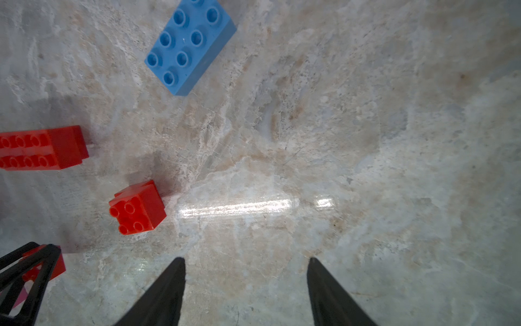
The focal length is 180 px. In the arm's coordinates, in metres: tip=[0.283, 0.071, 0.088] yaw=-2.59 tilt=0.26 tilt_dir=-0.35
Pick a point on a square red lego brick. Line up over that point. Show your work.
Square red lego brick: at (136, 205)
Where the gripper would land: (264, 198)
Gap right in the picture: about -0.099 m
Gap up in the picture: about 0.005 m (measured in the arm's xy plane; from this camera angle, the point appears below the landing spot)
Picture right, in the arm's axes = (cos(yaw), sin(yaw)) = (cos(-2.59), sin(-2.59)) = (-0.852, -0.524)
Picture up, in the arm's axes = (-sin(yaw), cos(yaw)) = (0.524, -0.852)
Move = gap right * picture right + gap up * picture up = -0.099 * (-0.852, -0.524) + 0.005 * (0.524, -0.852) = (0.087, 0.048) m
New position = tip + move = (0.283, 0.071) + (0.087, 0.048) = (0.370, 0.119) m
Length of the move = sqrt(0.087^2 + 0.048^2) = 0.099 m
Lined up already (within 0.02 m)? 0.099 >= 0.02, so no
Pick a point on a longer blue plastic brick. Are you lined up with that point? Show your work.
Longer blue plastic brick: at (199, 28)
Where the gripper would land: (264, 198)
Gap right in the picture: about -0.044 m
Gap up in the picture: about 0.122 m
Picture right, in the arm's axes = (cos(yaw), sin(yaw)) = (cos(-2.59), sin(-2.59)) = (-0.852, -0.524)
Picture up, in the arm's axes = (-sin(yaw), cos(yaw)) = (0.524, -0.852)
Move = gap right * picture right + gap up * picture up = -0.044 * (-0.852, -0.524) + 0.122 * (0.524, -0.852) = (0.101, -0.081) m
New position = tip + move = (0.283, 0.071) + (0.101, -0.081) = (0.384, -0.010) m
Length of the move = sqrt(0.101^2 + (-0.081)^2) = 0.129 m
Lined up (within 0.02 m)? 0.129 >= 0.02, so no
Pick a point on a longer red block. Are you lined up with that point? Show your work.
Longer red block: at (47, 148)
Where the gripper would land: (264, 198)
Gap right in the picture: about -0.178 m
Gap up in the picture: about 0.045 m
Picture right, in the arm's axes = (cos(yaw), sin(yaw)) = (cos(-2.59), sin(-2.59)) = (-0.852, -0.524)
Picture up, in the arm's axes = (-sin(yaw), cos(yaw)) = (0.524, -0.852)
Move = gap right * picture right + gap up * picture up = -0.178 * (-0.852, -0.524) + 0.045 * (0.524, -0.852) = (0.175, 0.055) m
New position = tip + move = (0.283, 0.071) + (0.175, 0.055) = (0.458, 0.126) m
Length of the move = sqrt(0.175^2 + 0.055^2) = 0.183 m
Lined up (within 0.02 m)? 0.183 >= 0.02, so no
